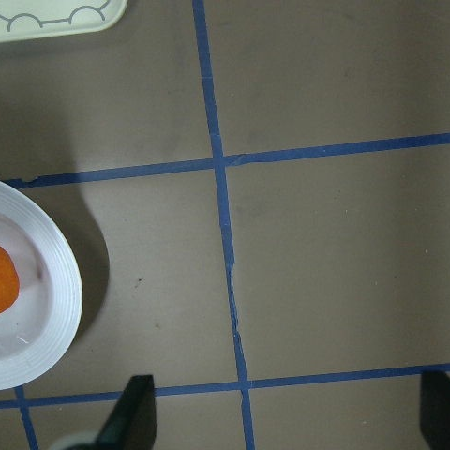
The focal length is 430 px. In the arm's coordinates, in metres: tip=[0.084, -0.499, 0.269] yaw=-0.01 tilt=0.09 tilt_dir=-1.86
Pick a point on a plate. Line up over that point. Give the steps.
Plate: at (5, 351)
Where the gripper would land: (272, 235)
Gap right in the picture ≈ -0.271 m
Gap up in the picture ≈ -0.113 m
Picture right, in the arm's axes = (cos(yaw), sin(yaw)) = (cos(-0.01), sin(-0.01)) = (1.000, -0.010)
Picture up, in the arm's axes = (-sin(yaw), cos(yaw)) = (0.010, 1.000)
Move = gap right · picture right + gap up · picture up = -0.271 · (1.000, -0.010) + (-0.113) · (0.010, 1.000) = (-0.272, -0.110) m
Goal = tip + move = (0.084, -0.499) + (-0.272, -0.110) = (-0.188, -0.609) m
Distance to move = √((-0.272)² + (-0.110)²) = 0.293 m
Lined up before moving (within 0.02 m)? 0.293 ≥ 0.02, so no
